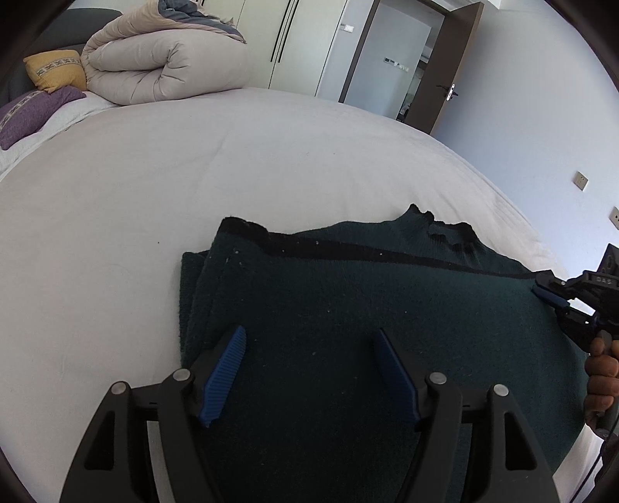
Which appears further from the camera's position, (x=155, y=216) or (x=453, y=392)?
(x=155, y=216)

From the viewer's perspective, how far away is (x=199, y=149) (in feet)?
0.83

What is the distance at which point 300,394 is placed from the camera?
9.4 centimetres

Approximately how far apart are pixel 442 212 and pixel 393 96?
11.930ft

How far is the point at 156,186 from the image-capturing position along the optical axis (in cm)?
18.1

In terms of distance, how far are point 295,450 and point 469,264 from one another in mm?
230

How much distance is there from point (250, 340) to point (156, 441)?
6.8 centimetres

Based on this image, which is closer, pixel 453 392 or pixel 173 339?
pixel 453 392

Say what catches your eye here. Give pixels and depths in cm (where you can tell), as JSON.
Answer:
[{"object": "purple pillow", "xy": [35, 112]}, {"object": "rolled beige duvet", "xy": [163, 66]}, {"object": "yellow pillow", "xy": [54, 72]}, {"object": "dark green sweater", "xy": [348, 310], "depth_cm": 13.1}, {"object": "white bed", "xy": [194, 174], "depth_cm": 20.8}, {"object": "brown door", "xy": [445, 58]}]

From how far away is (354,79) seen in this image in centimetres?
247.9

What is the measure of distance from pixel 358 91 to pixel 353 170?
3.34 metres

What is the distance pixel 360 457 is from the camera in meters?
0.08

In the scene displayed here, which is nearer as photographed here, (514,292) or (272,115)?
(514,292)

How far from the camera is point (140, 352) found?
3.53 inches

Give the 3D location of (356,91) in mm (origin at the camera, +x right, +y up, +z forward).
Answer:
(648, 2462, 2610)

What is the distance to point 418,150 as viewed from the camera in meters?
0.59

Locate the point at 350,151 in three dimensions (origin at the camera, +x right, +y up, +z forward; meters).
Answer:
(0.069, 0.200, 0.373)

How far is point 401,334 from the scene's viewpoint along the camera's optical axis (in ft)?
0.42
